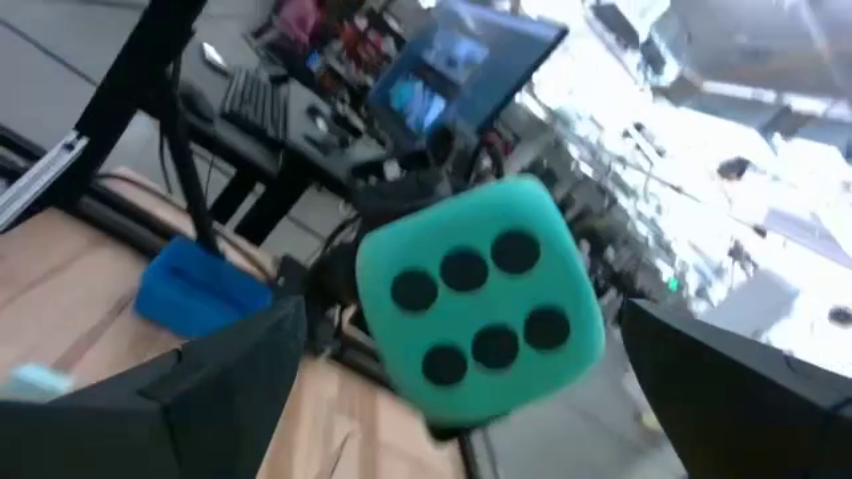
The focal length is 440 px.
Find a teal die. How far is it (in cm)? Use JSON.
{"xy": [477, 294], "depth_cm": 15.8}
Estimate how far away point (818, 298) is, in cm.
364.0
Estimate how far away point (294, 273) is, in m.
0.766
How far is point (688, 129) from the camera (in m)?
4.091
